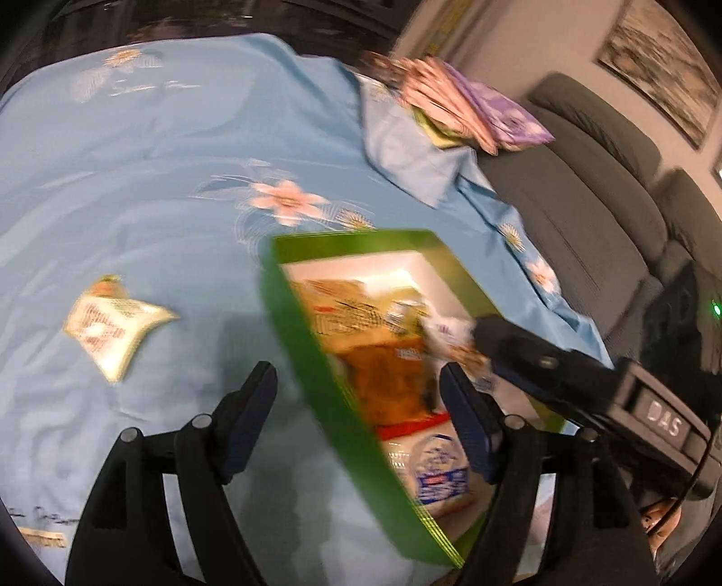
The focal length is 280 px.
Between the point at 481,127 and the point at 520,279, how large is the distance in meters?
0.411

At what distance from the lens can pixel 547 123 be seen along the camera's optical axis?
635 millimetres

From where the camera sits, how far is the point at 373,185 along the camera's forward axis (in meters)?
0.511

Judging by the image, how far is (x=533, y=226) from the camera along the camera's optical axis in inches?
22.99

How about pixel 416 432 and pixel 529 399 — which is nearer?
pixel 416 432

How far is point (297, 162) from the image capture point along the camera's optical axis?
0.439m

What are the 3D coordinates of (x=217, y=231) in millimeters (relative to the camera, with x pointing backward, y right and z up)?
(-276, -162, 73)

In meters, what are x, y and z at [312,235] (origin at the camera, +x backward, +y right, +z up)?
(-0.226, -0.041, 0.051)

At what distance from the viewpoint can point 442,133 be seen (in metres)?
0.596

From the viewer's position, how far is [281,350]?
0.224 meters

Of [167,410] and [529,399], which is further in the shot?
[529,399]

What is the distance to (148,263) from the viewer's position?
0.214 meters

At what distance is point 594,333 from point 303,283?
67.0cm

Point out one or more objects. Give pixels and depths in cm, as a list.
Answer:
- blue floral cloth [149,194]: 26.1 cm
- green box [312,343]: 16.8 cm

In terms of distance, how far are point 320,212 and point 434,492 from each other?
351 millimetres

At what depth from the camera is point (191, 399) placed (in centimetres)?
16.6

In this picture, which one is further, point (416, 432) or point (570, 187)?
point (570, 187)

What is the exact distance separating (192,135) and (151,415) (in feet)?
1.424
